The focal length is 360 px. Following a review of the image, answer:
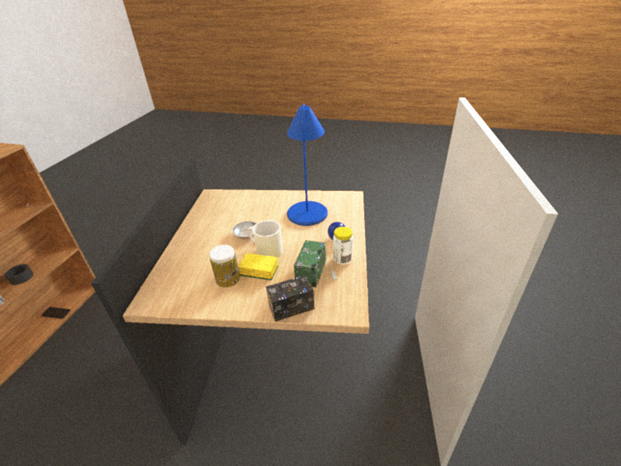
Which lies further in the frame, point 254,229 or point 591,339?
point 591,339

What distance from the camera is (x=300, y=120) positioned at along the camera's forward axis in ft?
4.135

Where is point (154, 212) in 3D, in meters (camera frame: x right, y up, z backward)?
(-0.519, 0.069, -1.214)

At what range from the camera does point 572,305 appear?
2.001 meters

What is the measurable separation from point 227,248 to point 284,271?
196mm

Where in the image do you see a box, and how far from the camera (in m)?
(290, 297), 0.958 m

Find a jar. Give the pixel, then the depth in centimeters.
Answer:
(224, 266), 104.6 centimeters

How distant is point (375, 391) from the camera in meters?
1.653

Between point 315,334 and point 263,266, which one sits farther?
point 315,334

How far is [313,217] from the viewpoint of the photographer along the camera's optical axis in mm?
1354

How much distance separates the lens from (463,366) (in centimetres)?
116.1

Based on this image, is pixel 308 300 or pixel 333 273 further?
pixel 333 273

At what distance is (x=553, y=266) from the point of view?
7.384 feet

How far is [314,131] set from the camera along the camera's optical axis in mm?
1273

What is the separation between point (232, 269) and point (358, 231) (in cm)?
47.8

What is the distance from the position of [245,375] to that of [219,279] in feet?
2.805

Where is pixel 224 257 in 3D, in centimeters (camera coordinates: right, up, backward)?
(-24.5, -7.0, -104.0)

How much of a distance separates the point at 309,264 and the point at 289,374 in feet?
2.959

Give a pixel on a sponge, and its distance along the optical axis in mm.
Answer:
(258, 266), 1114 mm

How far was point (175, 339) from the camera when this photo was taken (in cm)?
138.7
